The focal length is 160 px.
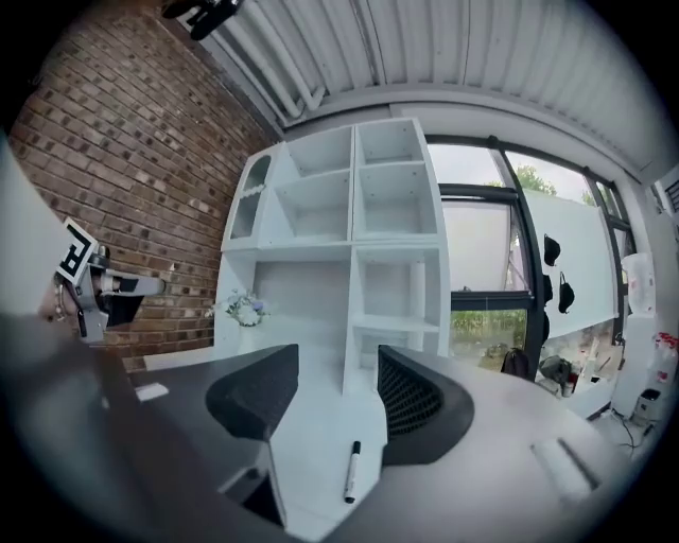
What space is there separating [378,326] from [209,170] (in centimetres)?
117.3

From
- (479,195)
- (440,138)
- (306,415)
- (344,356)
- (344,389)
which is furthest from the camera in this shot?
(440,138)

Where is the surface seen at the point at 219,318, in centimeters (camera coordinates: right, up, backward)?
(-61.7, -26.1, -70.3)

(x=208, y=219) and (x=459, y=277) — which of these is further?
(x=459, y=277)

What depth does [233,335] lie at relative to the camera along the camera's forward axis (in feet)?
2.570

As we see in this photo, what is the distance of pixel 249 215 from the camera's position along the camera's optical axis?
70.0cm

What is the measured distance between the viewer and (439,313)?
0.403m

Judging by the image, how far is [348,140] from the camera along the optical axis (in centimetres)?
70.9

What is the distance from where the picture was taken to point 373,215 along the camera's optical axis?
0.767 meters

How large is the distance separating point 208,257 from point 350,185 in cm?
85.0

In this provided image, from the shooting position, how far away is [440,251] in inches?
16.62

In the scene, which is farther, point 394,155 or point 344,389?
point 394,155

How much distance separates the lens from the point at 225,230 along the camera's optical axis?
747 millimetres

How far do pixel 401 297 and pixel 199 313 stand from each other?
3.516 ft

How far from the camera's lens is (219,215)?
2.667 ft

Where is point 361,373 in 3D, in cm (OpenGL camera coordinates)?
(9.5, -42.9, -58.1)

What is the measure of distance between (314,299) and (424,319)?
0.548m

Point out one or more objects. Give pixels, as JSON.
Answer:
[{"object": "marker", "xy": [352, 472]}]
